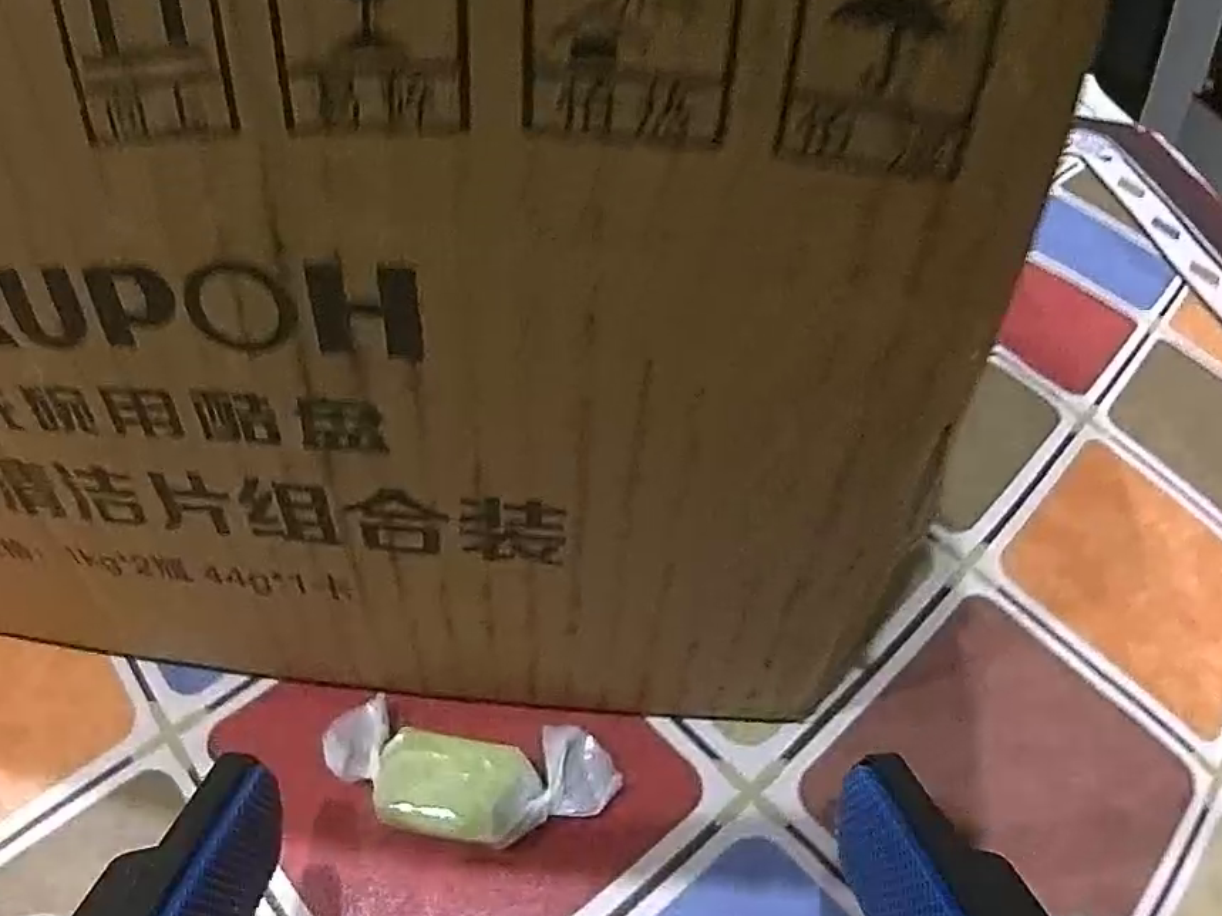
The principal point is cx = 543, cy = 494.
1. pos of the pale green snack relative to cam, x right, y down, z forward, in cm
(-1.6, 4.2, 13.3)
